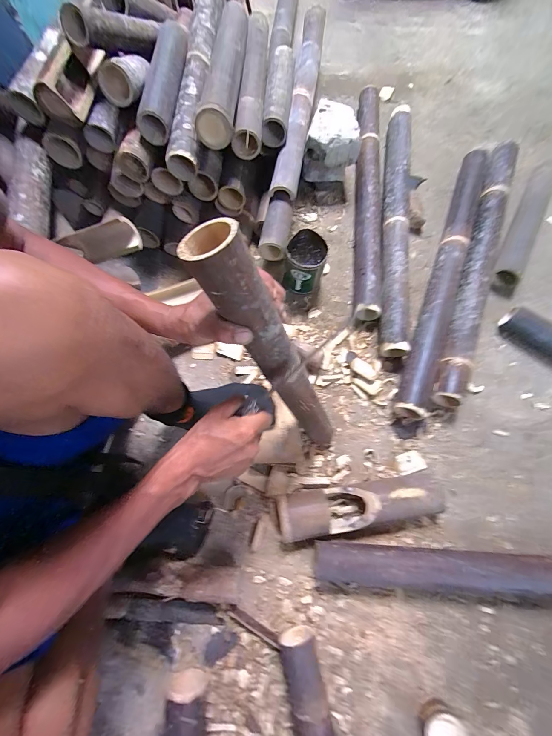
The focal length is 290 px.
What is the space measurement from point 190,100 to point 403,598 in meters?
1.052

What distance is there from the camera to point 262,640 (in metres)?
0.515

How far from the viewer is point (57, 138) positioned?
1.964 feet

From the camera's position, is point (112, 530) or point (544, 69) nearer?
point (112, 530)

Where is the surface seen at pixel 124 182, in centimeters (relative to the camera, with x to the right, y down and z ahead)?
(-32.9, -40.1, 63.2)

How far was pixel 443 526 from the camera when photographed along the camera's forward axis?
58.0 centimetres

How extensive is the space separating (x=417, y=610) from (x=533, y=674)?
20.3 centimetres

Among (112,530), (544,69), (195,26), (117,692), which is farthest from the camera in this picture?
(544,69)

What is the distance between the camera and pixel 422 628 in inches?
20.74

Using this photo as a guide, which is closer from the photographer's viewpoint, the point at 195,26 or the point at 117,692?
the point at 117,692

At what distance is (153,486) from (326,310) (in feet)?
1.862

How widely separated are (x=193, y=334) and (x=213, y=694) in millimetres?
601

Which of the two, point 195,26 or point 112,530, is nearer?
point 112,530

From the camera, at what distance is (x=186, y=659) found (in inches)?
20.05

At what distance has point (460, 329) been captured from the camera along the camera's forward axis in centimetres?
65.0

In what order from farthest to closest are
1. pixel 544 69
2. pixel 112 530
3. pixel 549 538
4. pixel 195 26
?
pixel 544 69 > pixel 195 26 > pixel 549 538 > pixel 112 530

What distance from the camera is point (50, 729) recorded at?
0.961 ft

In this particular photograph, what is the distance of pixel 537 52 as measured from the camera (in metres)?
1.040

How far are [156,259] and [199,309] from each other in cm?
54.1

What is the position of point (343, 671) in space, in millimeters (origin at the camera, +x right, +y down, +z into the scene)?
(116, 526, 511)

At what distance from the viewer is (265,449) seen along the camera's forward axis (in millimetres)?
596

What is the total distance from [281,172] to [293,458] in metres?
0.657

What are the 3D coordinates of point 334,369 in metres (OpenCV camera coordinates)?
(0.137, 0.004, 0.686)
